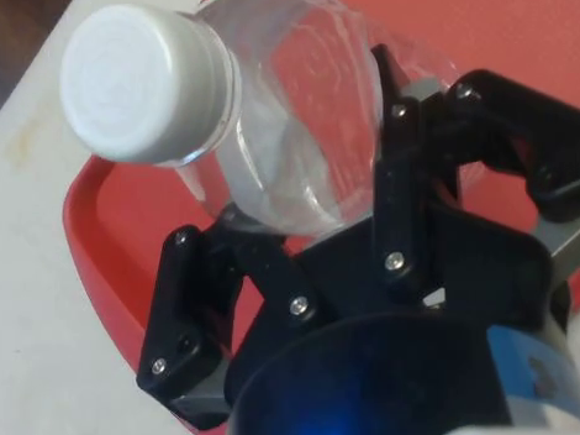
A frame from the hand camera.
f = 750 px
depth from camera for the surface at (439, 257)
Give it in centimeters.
15.0 cm
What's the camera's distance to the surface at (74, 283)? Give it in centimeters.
48.1 cm
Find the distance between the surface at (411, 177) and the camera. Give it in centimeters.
16.2 cm
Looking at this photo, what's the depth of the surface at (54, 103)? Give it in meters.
0.489 m
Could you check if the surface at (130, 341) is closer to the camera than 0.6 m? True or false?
true
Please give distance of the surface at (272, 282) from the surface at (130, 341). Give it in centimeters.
28.7 cm
